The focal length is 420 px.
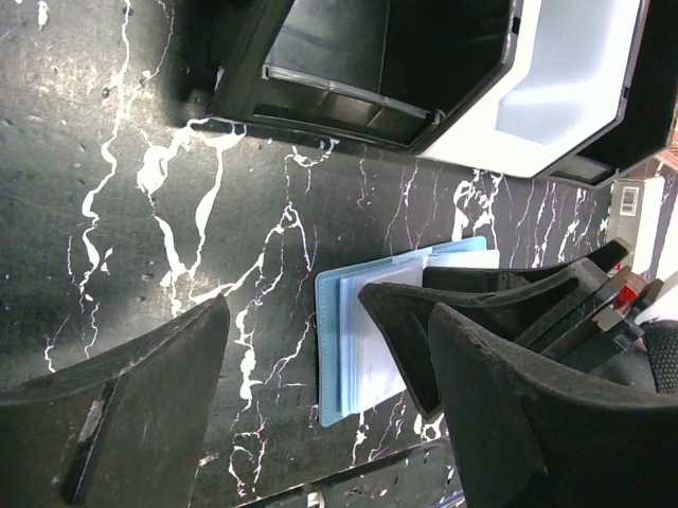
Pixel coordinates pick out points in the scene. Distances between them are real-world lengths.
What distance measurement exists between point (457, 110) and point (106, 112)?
15.6 cm

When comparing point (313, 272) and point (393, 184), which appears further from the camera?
point (393, 184)

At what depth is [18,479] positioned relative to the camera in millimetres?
55

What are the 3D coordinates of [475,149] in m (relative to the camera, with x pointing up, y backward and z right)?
(0.063, -0.245, 0.085)

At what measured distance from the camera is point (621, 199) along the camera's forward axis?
1.537 ft

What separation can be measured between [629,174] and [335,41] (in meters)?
0.45

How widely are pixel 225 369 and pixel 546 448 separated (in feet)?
0.58

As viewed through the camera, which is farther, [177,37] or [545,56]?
[545,56]

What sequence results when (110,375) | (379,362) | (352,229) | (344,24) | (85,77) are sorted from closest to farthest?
(110,375), (85,77), (344,24), (352,229), (379,362)

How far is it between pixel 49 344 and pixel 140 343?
0.315 ft

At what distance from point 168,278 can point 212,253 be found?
2.3 cm

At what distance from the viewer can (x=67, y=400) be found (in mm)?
60

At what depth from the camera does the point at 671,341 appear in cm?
17.2

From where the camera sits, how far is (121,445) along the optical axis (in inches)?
2.96

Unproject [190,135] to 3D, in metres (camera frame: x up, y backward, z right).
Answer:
(0.054, -0.183, -0.062)

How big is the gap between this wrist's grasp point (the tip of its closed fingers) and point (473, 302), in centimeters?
7.3

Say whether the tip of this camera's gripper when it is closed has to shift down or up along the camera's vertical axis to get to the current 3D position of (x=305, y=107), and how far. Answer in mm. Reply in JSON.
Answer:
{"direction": "up", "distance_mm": 81}

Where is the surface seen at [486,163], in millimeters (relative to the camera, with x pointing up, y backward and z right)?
(60, -265, 100)

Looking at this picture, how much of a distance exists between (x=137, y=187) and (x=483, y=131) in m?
0.18

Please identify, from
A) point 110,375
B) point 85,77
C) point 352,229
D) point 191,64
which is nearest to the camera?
point 110,375

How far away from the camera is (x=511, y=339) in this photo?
0.577 feet

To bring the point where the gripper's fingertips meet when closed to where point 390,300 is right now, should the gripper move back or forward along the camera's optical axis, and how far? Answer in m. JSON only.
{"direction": "forward", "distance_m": 0.075}

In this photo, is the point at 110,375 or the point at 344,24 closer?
the point at 110,375

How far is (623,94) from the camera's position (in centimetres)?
25.5

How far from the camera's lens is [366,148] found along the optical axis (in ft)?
0.80

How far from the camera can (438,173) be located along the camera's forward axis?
0.29m

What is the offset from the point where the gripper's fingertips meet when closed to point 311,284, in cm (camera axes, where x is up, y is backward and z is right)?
(0.3, -9.1, -0.9)
